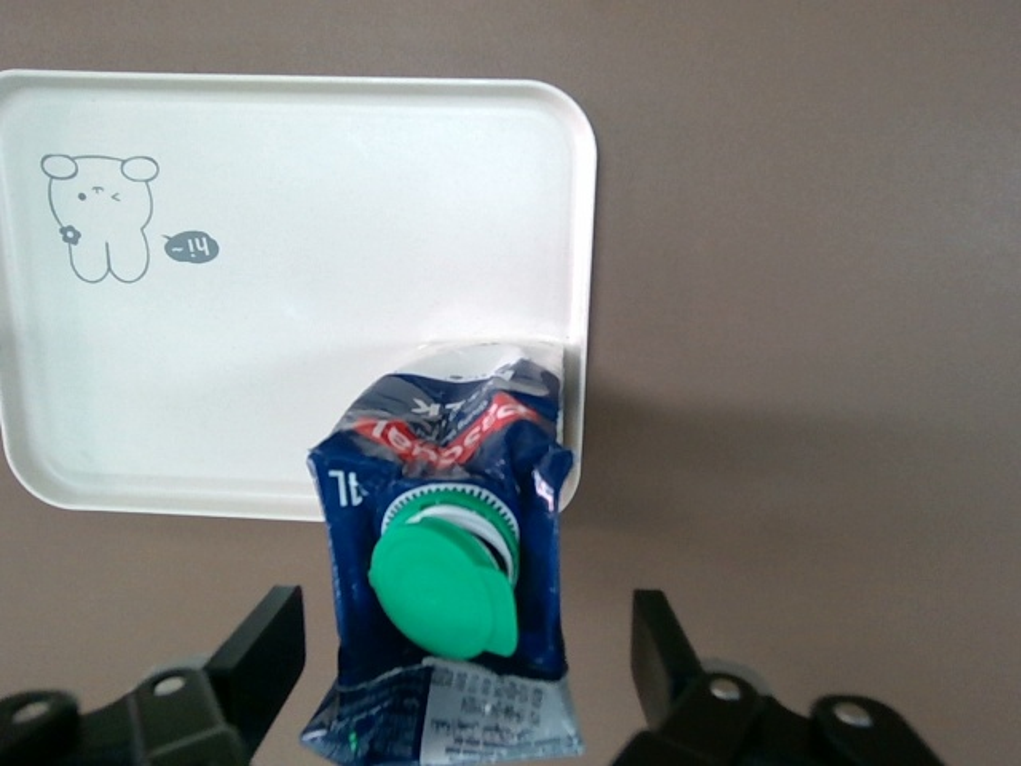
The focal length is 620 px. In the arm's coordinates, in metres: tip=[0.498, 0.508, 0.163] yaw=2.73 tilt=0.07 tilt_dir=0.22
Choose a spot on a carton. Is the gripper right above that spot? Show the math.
Carton: at (447, 575)
Spot straight below the gripper: (473, 610)
Error right in the picture ~ -0.001 m
Error up in the picture ~ 0.027 m
Picture right, in the arm's axes = (cos(yaw), sin(yaw)) = (cos(2.73), sin(2.73)) = (-0.916, 0.400)
Picture up, in the arm's axes = (-sin(yaw), cos(yaw)) = (-0.400, -0.916)
Move = error right * picture right + error up * picture up = -0.001 * (-0.916, 0.400) + 0.027 * (-0.400, -0.916) = (-0.010, -0.025) m
New position = tip + move = (0.498, 0.508) + (-0.010, -0.025) = (0.488, 0.483) m
Length of the move = sqrt((-0.010)**2 + (-0.025)**2) = 0.027 m
Lined up (within 0.02 m)? 0.027 >= 0.02, so no
